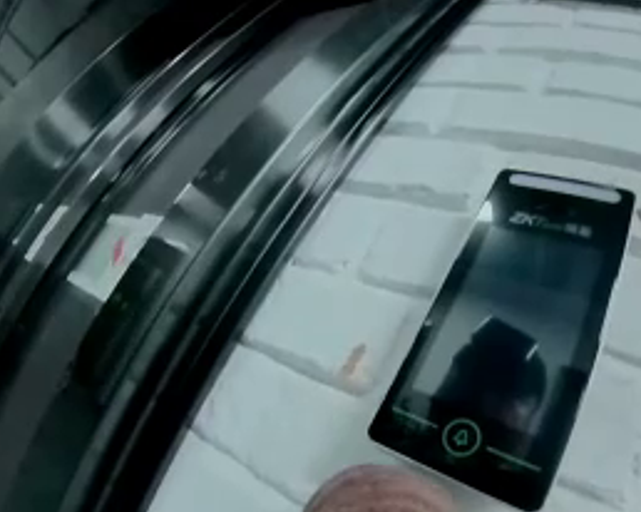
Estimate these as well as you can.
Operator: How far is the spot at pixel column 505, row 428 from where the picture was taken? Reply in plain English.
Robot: 11.1cm.
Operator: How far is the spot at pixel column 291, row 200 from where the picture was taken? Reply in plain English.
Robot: 26.1cm.
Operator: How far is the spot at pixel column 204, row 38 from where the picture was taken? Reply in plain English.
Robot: 131.4cm.
